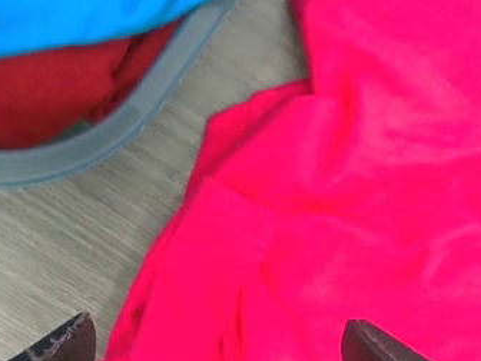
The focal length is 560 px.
### Which way, and how far, should the hand shift sideways to be centered on the cloth at (395, 189)?
[A] right 9.3 centimeters
[B] left 9.3 centimeters
[A] right 9.3 centimeters

### What's the z-distance of the cloth at (395, 189) from the camera?
[A] 30.9 centimeters
[B] 45.9 centimeters
[A] 30.9 centimeters

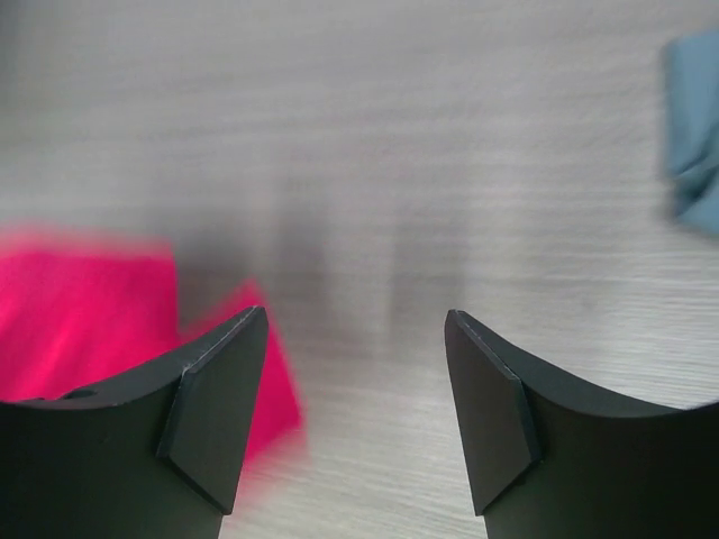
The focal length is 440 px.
### Which way, and how far, should the hand shift sideways to be centered on the cloth at (692, 56)?
[A] right 19.0 centimeters
[B] left 19.0 centimeters
[A] right 19.0 centimeters

### What's the z-distance of the cloth at (692, 56) from the camera?
[A] 24.8 centimeters
[B] 15.4 centimeters
[C] 39.8 centimeters
[D] 63.8 centimeters
[A] 24.8 centimeters

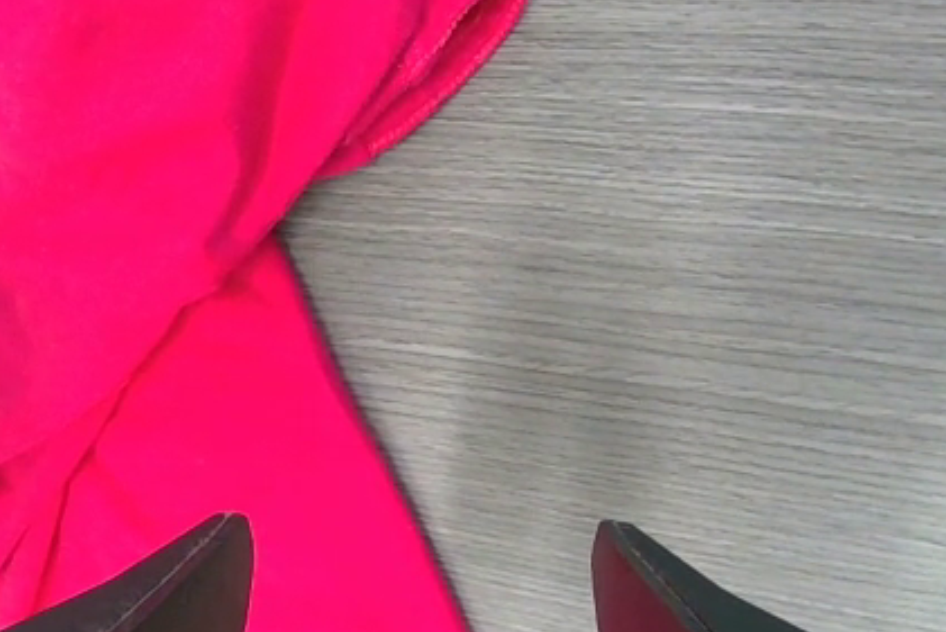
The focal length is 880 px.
### Which way, and how far, should the hand shift sideways to be centered on the cloth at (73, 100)?
[A] right 9.3 centimeters
[B] left 9.3 centimeters
[B] left 9.3 centimeters

### What's the z-distance of the cloth from the camera?
[A] 42.0 centimeters
[B] 76.1 centimeters
[C] 138.1 centimeters
[D] 23.1 centimeters
[D] 23.1 centimeters

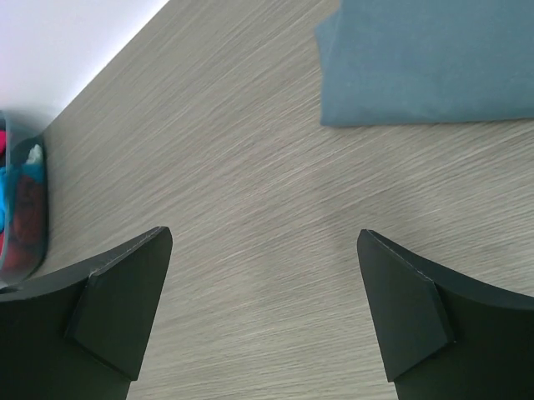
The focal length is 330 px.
### Which way, and how far, should the hand shift sideways to be centered on the cloth at (406, 62)?
[A] right 11.0 centimeters
[B] left 11.0 centimeters
[A] right 11.0 centimeters

### What's the z-distance of the cloth at (406, 62) from the camera?
[A] 25.2 centimeters
[B] 49.5 centimeters
[A] 25.2 centimeters

